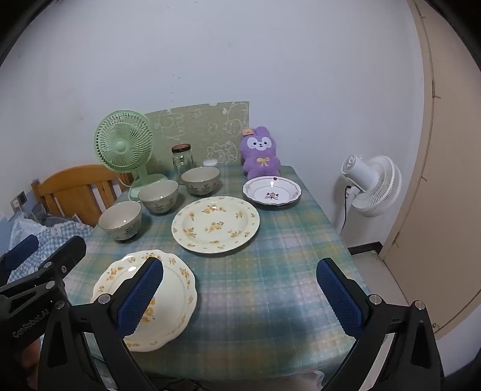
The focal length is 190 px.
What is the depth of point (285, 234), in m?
0.42
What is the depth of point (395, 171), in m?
0.53
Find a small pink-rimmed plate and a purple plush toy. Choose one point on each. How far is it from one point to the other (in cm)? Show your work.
Small pink-rimmed plate: at (266, 190), depth ~ 58.7 cm
Purple plush toy: at (258, 147), depth ~ 63.9 cm
Offset in the image plane ~ 16.3 cm
Depth offset = 63.9 - 58.7 = 5.2 cm
Total distance = sqrt(offset in the image plane**2 + depth offset**2) = sqrt(16.3**2 + 5.2**2) = 17.1 cm
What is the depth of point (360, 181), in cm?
63.4
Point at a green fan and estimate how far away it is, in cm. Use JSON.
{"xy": [124, 136], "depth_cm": 45.1}
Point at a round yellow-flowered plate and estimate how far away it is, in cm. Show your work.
Position in the image: (212, 224)
Edge pixels: (173, 235), (258, 214)
Size in pixels = sqrt((258 - 173)**2 + (235 - 214)**2) = 88 px
Real size ~ 20.2 cm
Distance from the camera = focal length * real size / size in pixels = 190 * 20.2 / 88 = 43.6 cm
